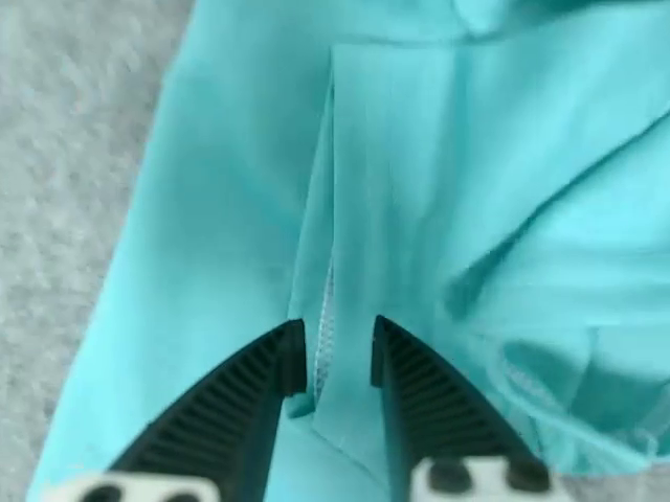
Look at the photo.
Looking at this photo, is pixel column 199, row 124 or pixel column 365, row 103 farther from where the picture was taken?
Options: pixel column 365, row 103 | pixel column 199, row 124
=> pixel column 199, row 124
Based on this photo, what's the distance between pixel column 365, row 103 and pixel column 177, row 349?
Options: 9.9 cm | 14.4 cm | 20.9 cm | 30.5 cm
=> 9.9 cm
Depth estimate for pixel column 177, row 349, please.
Options: 10.0 cm | 15.7 cm | 6.4 cm | 24.5 cm
=> 15.7 cm
In terms of distance from the camera, by what margin does pixel column 359, row 310 exceed pixel column 478, row 406?
Options: 2.0 cm | 4.1 cm | 1.0 cm | 0.5 cm
=> 4.1 cm
What's the distance to pixel column 84, row 266 from the camera position?
Options: 7.2 cm | 3.3 cm | 1.5 cm | 15.8 cm
=> 15.8 cm
camera to pixel column 322, row 155 distance pls
Options: 12.9 cm | 19.3 cm
=> 12.9 cm
Let me check the distance from pixel column 199, row 124 to pixel column 322, row 155.
Options: 2.1 cm | 1.0 cm | 4.3 cm
=> 4.3 cm
